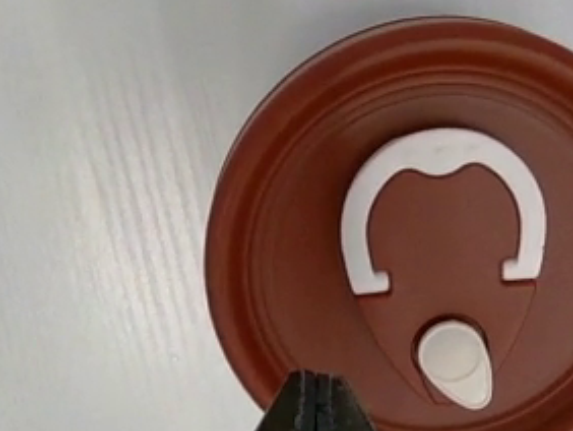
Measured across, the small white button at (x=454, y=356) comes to 1.6 centimetres.
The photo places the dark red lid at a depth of 17.6 centimetres.
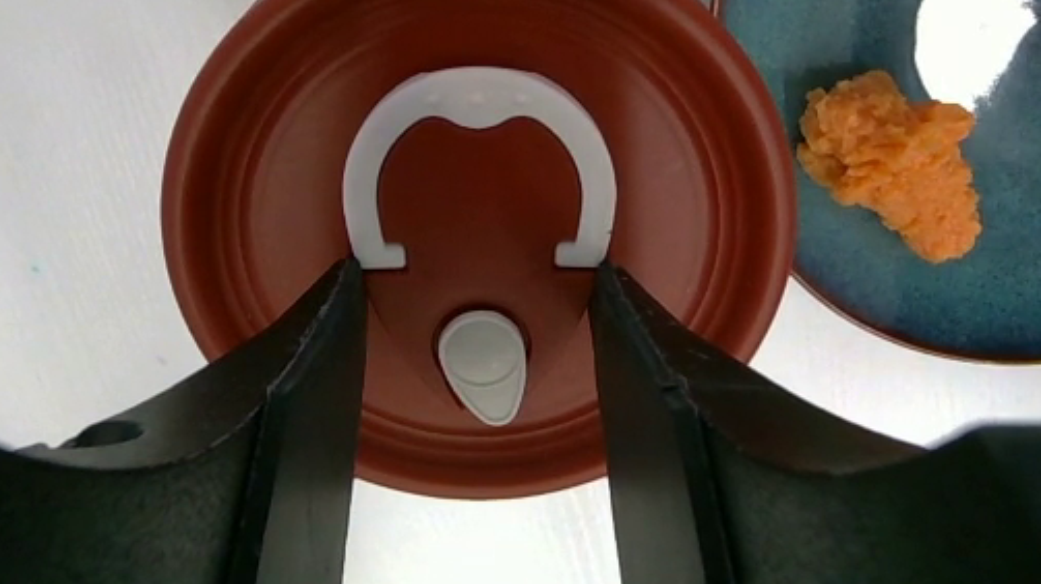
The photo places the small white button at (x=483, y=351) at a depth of 14.7 centimetres.
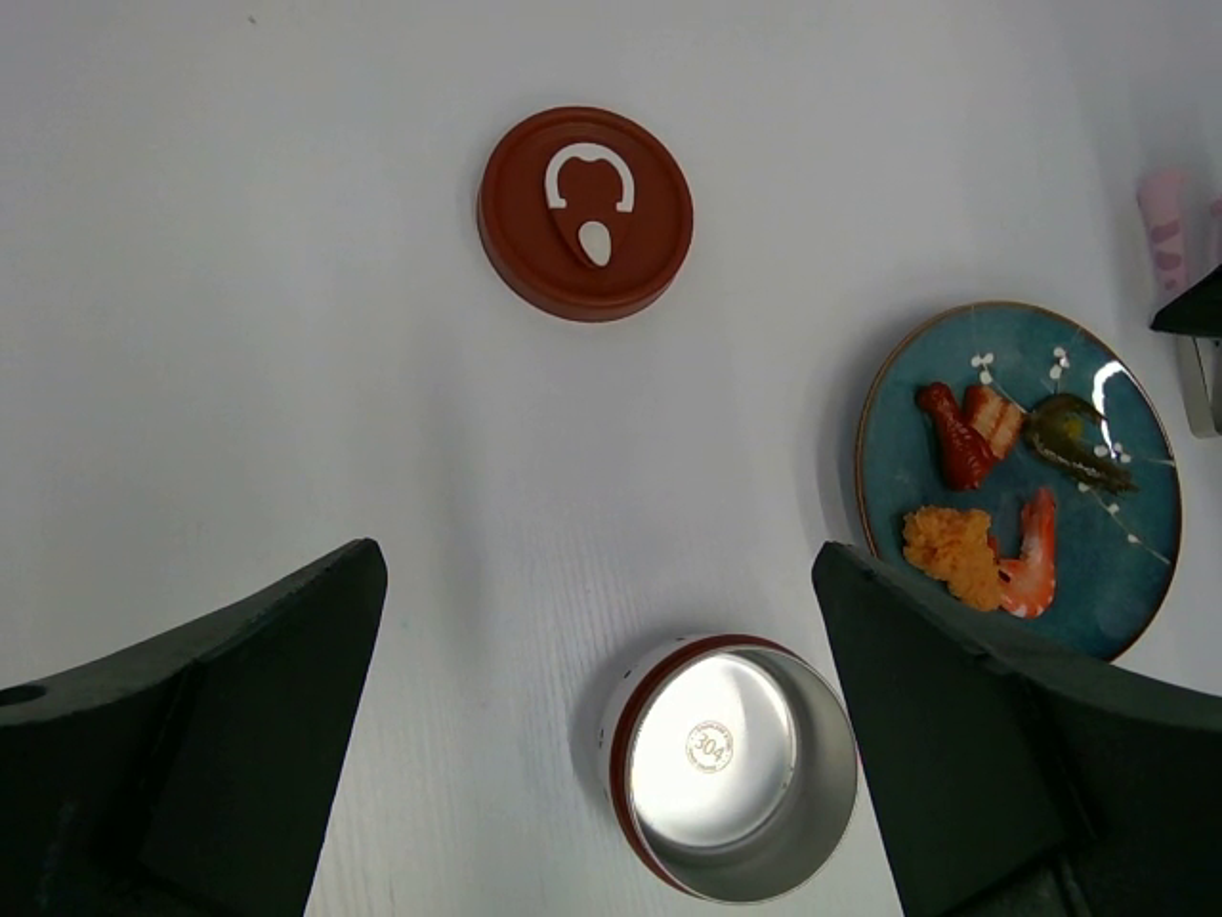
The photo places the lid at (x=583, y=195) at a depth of 38.7 centimetres.
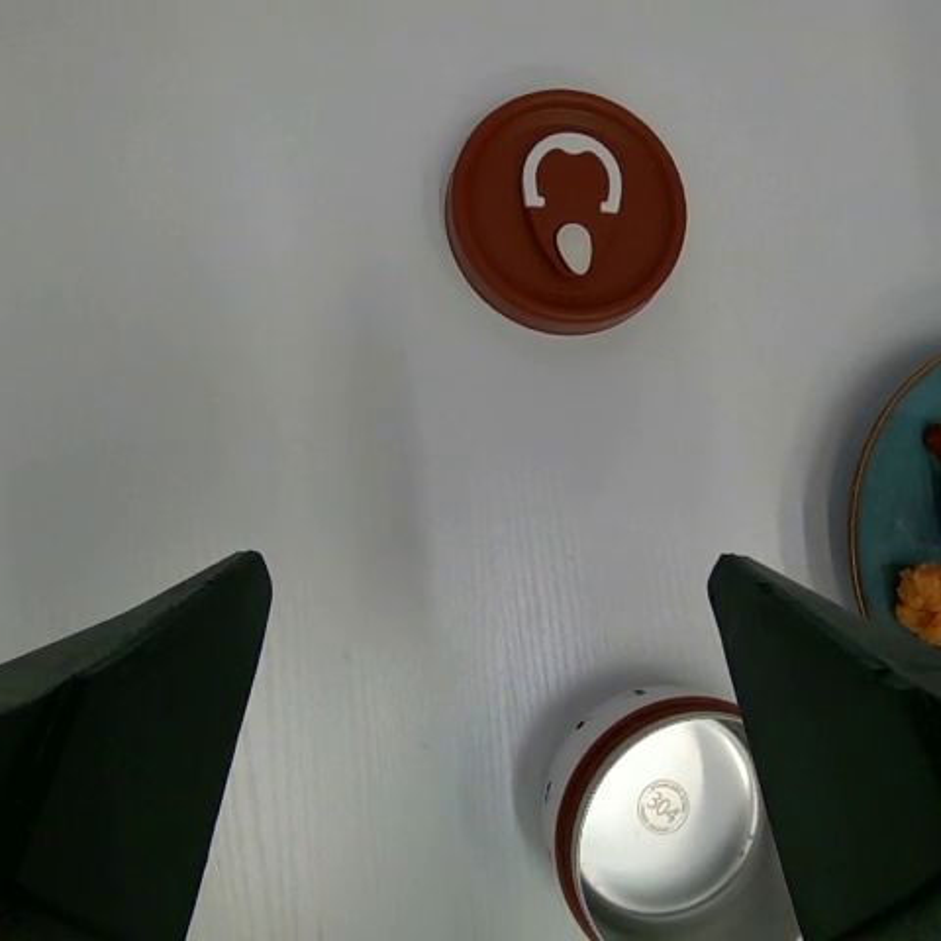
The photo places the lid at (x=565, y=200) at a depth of 35.6 centimetres.
